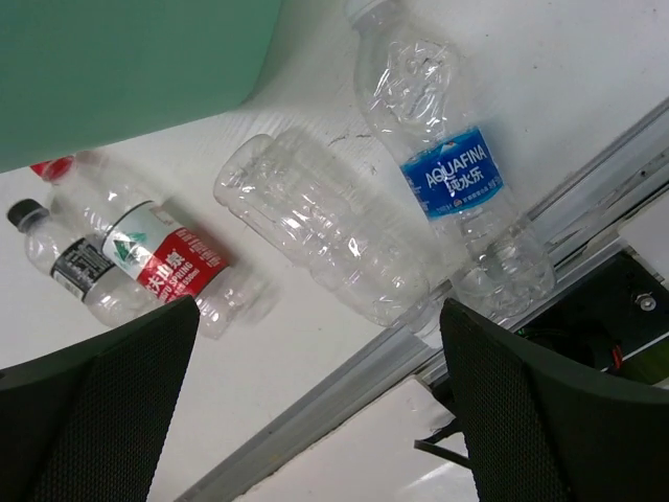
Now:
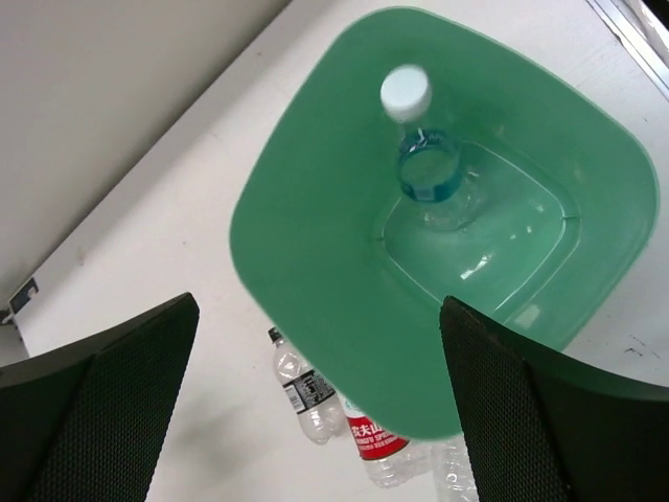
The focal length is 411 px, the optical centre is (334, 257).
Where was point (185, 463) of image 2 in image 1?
hidden
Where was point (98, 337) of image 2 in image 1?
on the gripper
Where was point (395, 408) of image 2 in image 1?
out of view
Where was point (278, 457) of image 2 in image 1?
hidden
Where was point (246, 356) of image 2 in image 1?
[28, 261]
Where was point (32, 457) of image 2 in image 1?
on the gripper
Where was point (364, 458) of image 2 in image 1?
hidden
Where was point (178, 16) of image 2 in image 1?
out of view
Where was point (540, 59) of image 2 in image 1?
out of view
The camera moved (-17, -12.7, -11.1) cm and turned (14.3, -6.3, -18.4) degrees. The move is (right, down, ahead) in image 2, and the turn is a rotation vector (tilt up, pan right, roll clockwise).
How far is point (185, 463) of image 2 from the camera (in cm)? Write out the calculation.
Match in image 1: hidden, so can't triangulate
Estimated depth: about 67.9 cm
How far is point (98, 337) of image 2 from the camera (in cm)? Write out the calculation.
Match in image 1: it moves with the camera, so can't triangulate
Estimated depth: about 10.3 cm
